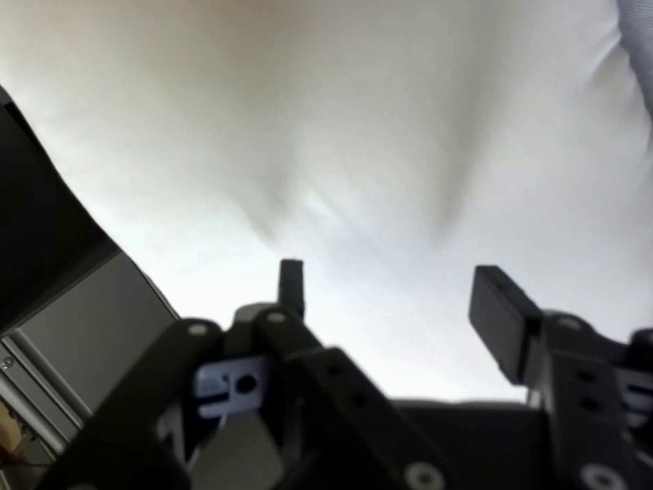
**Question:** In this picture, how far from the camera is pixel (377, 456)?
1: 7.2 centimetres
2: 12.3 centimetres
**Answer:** 1

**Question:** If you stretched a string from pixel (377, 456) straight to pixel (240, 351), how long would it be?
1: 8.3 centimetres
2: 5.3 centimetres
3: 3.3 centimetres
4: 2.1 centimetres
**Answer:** 2

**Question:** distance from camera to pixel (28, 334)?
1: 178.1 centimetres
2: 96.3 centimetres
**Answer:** 2

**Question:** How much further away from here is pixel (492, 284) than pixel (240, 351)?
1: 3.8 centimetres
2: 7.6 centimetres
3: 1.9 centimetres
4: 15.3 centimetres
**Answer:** 1

